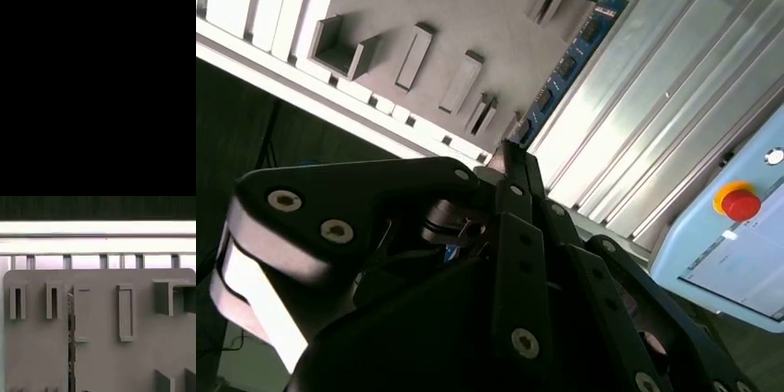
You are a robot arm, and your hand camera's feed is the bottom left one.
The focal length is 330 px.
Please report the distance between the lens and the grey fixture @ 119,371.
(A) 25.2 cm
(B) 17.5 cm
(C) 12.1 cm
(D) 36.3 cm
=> (D)
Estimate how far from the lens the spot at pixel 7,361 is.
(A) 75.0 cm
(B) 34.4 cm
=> (B)
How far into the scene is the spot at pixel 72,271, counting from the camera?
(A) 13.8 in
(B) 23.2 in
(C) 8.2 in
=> (A)
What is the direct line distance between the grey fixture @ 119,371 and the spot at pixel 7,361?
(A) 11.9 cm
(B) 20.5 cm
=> (A)
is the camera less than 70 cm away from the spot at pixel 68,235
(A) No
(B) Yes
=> (B)
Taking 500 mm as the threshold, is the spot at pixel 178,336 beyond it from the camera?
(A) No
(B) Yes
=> (A)
